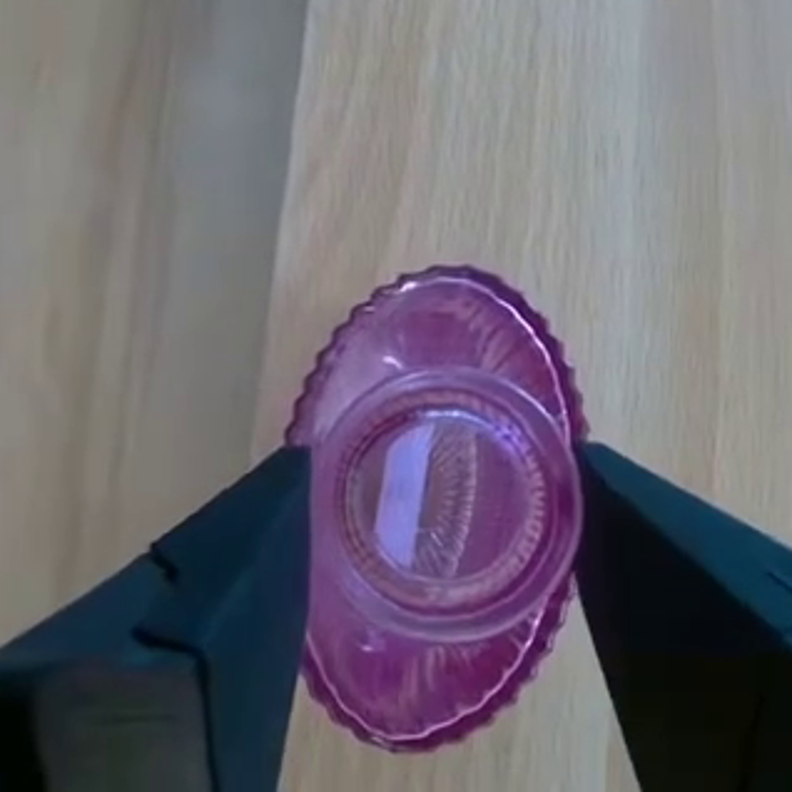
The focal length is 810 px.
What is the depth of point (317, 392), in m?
0.110
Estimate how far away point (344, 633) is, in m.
0.102
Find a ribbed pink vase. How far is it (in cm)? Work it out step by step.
Location: (437, 419)
Endpoints: (425, 273), (455, 738)
Size in pixels = √((455 - 425)² + (738 - 273)²) = 466 px
Physical size ≈ 6.1 cm
Distance from the camera = focal length × physical size / size in pixels = 810 × 6.1 / 466 = 10.6 cm
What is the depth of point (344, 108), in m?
0.191
